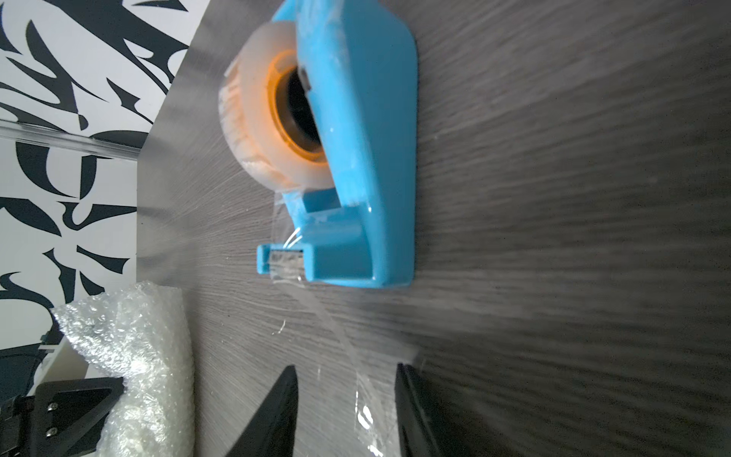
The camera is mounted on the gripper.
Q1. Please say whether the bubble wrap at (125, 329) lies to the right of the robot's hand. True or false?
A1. false

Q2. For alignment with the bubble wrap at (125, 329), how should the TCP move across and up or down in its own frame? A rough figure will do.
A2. 9 in to the left / 4 in down

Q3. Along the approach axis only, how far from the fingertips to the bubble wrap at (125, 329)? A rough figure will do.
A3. 5 in

